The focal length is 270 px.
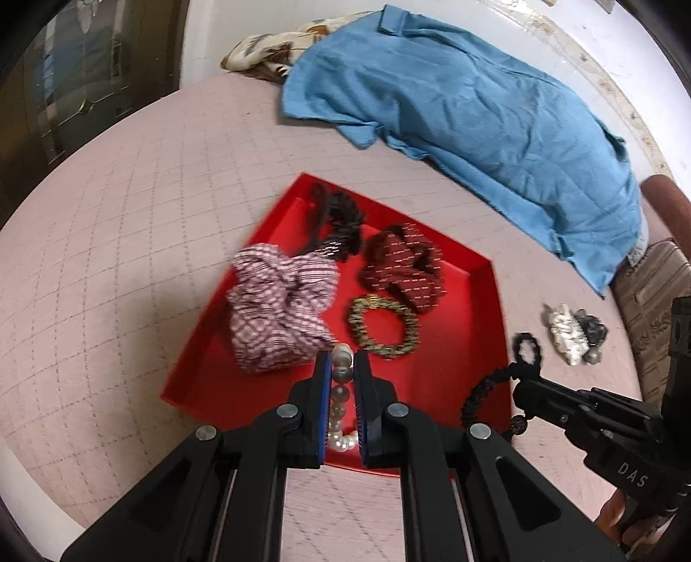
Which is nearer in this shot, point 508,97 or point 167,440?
point 167,440

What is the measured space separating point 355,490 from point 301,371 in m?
0.09

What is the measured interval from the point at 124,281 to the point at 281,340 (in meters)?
0.15

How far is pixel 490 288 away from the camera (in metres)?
0.26

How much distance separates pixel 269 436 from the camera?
0.07 m

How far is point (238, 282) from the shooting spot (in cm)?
16.1

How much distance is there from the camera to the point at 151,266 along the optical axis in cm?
17.9

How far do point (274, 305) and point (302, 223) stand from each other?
0.12m

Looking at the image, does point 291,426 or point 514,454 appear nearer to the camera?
point 514,454

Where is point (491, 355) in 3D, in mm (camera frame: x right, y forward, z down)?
(141, 219, 61)

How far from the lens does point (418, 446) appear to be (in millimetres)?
62

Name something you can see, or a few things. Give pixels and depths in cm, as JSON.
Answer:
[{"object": "crumpled blue cloth", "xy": [475, 112], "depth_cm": 38.4}, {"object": "pink quilted bedspread", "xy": [129, 242], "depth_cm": 18.3}, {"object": "pink checked scrunchie", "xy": [280, 307], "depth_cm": 16.3}, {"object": "black scrunchie", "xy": [334, 225], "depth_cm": 22.2}, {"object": "dark red scrunchie", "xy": [404, 268], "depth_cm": 21.9}]

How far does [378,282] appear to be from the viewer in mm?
217

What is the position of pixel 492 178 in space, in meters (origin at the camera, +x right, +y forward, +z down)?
(0.314, 0.458, -0.234)

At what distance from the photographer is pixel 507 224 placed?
0.43m

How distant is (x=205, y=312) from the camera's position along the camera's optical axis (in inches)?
5.43

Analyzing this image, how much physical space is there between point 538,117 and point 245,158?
0.57 meters

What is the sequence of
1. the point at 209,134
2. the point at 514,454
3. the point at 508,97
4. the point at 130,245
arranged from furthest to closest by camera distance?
the point at 508,97 > the point at 209,134 > the point at 130,245 > the point at 514,454
